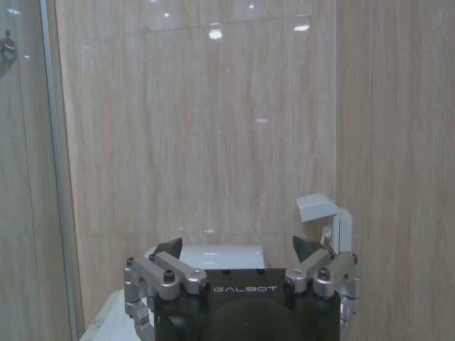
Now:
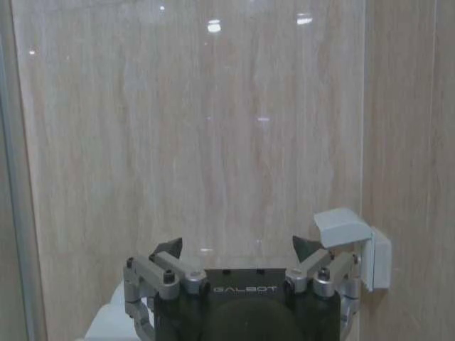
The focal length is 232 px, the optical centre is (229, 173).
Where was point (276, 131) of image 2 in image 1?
[266, 135]
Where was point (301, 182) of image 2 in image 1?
[284, 173]
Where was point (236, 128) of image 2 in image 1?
[236, 133]
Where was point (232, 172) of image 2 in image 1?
[234, 165]
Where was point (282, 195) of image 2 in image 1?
[270, 182]
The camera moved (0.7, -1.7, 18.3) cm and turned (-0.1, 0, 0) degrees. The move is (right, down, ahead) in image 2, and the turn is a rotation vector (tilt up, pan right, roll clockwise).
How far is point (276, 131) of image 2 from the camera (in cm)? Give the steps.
In image 1: (266, 135)
Lens distortion: small, but non-square pixels can throw off triangulation
Depth ≈ 50.9 cm
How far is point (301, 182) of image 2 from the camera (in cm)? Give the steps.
In image 1: (284, 173)
Lens distortion: small
Corrected for the turn = (284, 173) rotated by (0.1, 0, 0) degrees = (284, 173)
Parallax in x = 284 - 301 = -17 px
Pixels from centre = 284 - 229 = 55 px
Depth = (focal length · move right - pixels from centre · move ahead) / parallax = (232 · 0.7 - 55 · 18.3) / (-17) = (162.4 - 1006.5) / (-17) = -844.1 / (-17) = 49.7 cm
